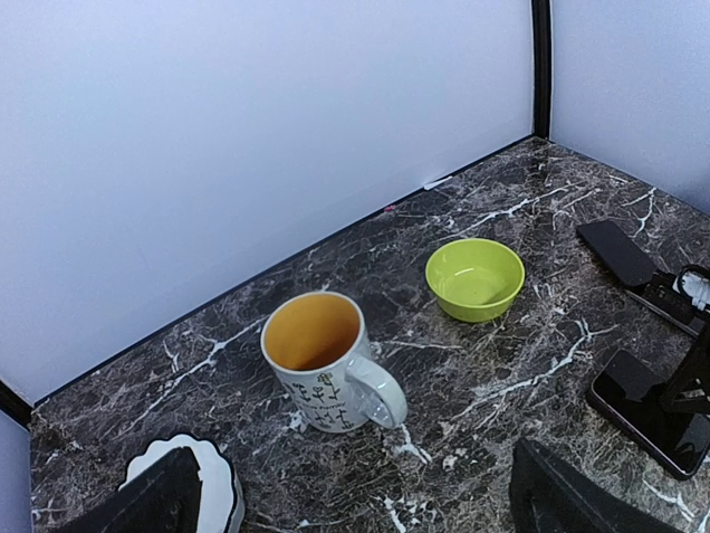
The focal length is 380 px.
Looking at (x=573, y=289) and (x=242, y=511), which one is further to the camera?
(x=573, y=289)

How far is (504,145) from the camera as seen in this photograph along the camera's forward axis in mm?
761

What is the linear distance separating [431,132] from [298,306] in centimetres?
44.4

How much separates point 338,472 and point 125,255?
0.39 meters

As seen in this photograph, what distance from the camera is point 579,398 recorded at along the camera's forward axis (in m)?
0.33

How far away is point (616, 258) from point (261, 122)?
511mm

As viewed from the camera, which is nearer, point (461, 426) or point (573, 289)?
point (461, 426)

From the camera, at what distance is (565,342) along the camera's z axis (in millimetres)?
377

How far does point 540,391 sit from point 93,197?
0.56 metres

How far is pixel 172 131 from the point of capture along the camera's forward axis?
0.42 metres

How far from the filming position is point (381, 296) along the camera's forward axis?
1.598ft

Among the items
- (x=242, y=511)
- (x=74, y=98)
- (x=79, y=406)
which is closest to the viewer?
(x=242, y=511)

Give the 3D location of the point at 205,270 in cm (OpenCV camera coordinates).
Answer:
(-22.1, 0.6, 54.0)

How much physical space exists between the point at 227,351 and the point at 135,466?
19.1 centimetres

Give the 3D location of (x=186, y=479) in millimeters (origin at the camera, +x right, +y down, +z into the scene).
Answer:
(-44, 57, 84)

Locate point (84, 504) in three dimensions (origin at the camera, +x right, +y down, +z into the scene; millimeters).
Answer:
(-320, 282, 312)

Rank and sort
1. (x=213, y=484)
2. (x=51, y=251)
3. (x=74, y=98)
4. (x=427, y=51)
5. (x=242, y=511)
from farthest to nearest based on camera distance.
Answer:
(x=427, y=51), (x=51, y=251), (x=74, y=98), (x=213, y=484), (x=242, y=511)

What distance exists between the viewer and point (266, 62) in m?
0.44

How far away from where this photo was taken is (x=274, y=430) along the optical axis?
0.37m

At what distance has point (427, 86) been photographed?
58.9 cm

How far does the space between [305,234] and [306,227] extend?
0.01 m

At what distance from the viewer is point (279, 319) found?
33.6cm

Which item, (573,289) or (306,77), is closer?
(573,289)
